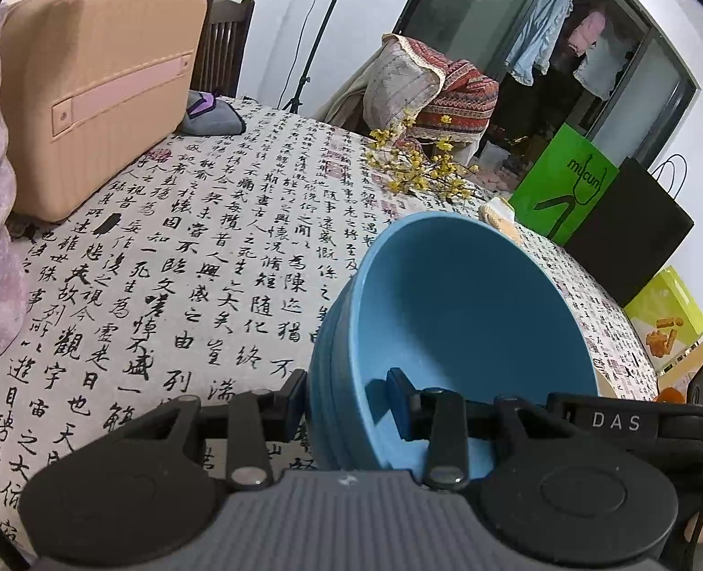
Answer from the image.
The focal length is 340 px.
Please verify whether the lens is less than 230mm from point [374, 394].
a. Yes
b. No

a

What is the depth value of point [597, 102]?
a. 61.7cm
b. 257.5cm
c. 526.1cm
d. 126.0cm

b

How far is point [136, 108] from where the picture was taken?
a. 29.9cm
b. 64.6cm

a

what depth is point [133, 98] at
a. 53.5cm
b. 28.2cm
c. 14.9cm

b

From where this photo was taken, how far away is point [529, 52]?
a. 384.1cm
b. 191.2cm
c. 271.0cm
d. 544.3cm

b

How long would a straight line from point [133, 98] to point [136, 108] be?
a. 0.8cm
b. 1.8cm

b

